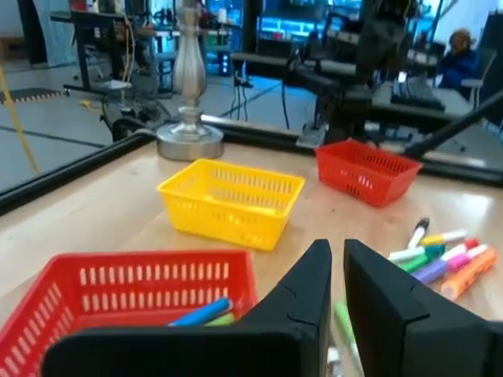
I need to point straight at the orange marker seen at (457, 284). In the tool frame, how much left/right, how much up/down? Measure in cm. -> 15.0cm to the right, 15.1cm down
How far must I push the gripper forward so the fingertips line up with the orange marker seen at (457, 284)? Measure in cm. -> ~19.6cm
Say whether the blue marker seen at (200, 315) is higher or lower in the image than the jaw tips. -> Lower
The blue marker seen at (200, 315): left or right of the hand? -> Left
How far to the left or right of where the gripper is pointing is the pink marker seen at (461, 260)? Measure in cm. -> 18.2cm to the right
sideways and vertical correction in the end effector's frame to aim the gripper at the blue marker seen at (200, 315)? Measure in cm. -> 9.0cm to the left, 12.9cm down
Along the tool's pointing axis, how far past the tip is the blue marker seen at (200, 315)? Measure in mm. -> ~122mm
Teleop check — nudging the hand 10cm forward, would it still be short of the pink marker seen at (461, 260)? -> Yes
